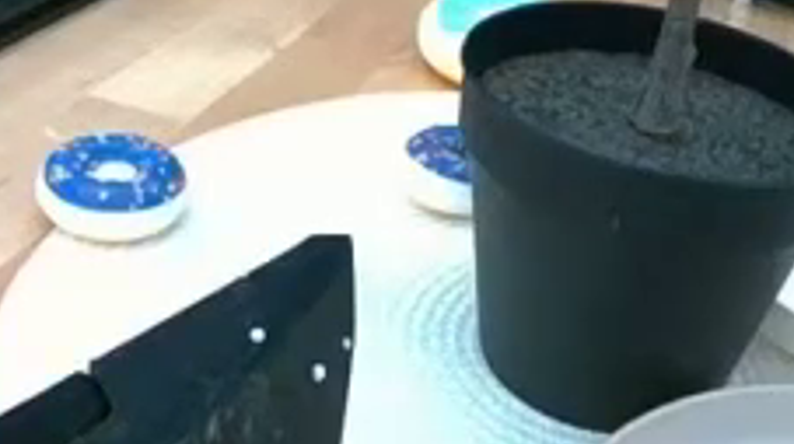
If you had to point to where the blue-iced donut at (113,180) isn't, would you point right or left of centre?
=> Right.
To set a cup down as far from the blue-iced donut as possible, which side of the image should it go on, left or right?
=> Right.
